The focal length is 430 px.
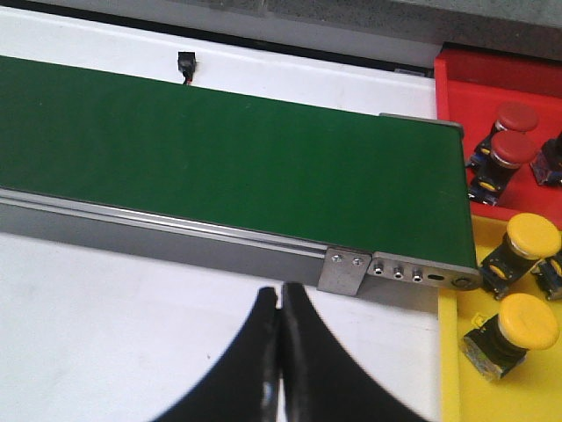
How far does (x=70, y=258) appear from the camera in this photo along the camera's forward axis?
0.376m

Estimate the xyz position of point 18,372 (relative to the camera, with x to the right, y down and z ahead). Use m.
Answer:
(-0.190, 0.125, 0.318)

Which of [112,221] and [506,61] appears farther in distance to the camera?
[506,61]

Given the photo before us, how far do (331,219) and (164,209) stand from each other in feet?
0.416

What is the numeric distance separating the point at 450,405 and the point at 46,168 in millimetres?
344

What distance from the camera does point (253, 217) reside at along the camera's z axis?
1.074 feet

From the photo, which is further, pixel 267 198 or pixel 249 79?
pixel 249 79

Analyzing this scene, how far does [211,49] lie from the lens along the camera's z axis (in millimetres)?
565

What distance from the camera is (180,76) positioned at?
530 mm

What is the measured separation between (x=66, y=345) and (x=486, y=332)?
0.311 m

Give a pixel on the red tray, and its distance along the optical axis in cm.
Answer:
(457, 79), 54.7 cm

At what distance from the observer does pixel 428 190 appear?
35.3 cm

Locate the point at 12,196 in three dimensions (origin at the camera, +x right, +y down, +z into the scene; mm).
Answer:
(-203, -3, 333)

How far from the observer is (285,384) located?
9.4cm

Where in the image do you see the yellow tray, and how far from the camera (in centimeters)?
(453,351), 31.9 centimeters

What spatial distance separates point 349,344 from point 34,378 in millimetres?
236

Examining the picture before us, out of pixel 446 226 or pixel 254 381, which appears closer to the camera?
pixel 254 381

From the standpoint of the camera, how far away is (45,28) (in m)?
0.574

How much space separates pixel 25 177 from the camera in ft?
1.107
